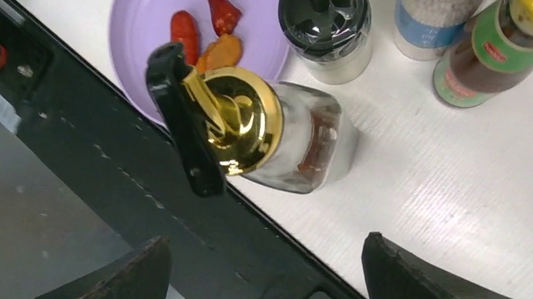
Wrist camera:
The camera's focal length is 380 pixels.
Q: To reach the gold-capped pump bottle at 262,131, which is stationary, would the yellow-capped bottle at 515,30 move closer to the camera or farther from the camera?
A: closer
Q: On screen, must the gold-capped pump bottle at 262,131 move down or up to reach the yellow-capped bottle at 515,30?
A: up
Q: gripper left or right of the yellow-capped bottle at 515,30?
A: left
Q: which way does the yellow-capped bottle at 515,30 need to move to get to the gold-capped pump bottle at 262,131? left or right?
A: left
